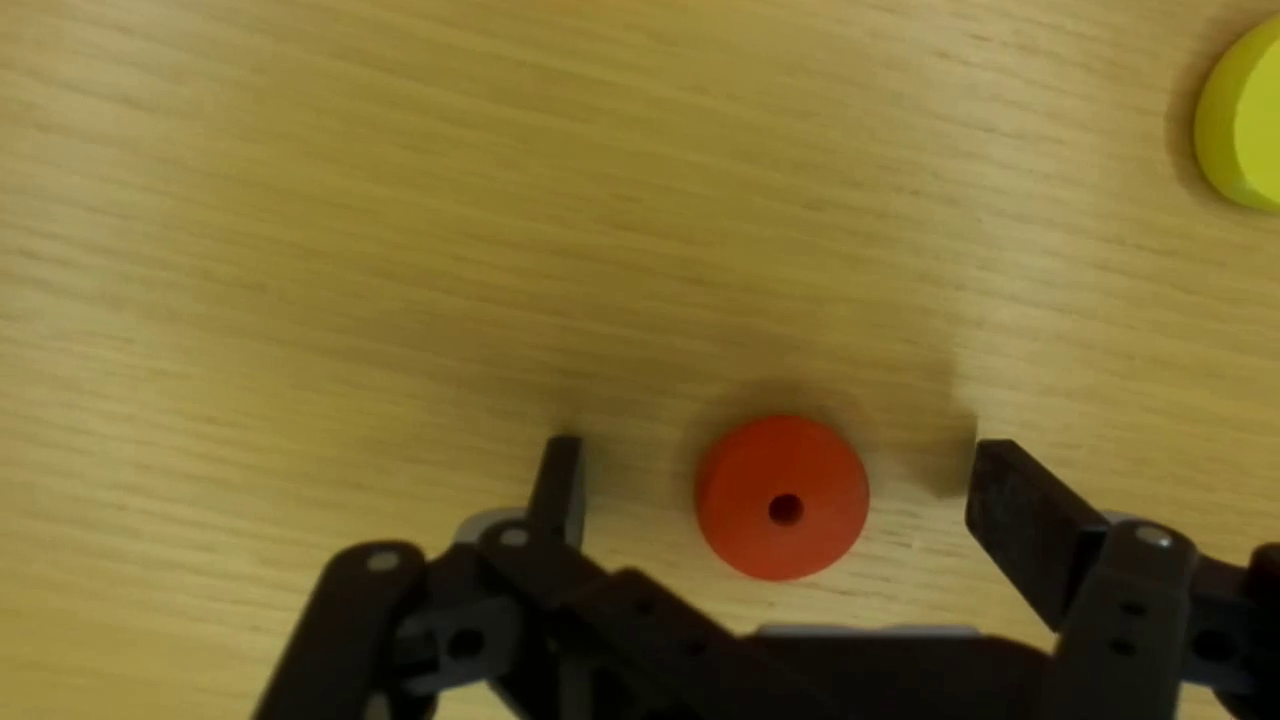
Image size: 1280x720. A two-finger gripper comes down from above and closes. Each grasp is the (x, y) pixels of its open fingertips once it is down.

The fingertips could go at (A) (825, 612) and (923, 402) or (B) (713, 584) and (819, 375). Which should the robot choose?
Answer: B

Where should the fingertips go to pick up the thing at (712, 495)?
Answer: [[658, 549], [900, 427]]

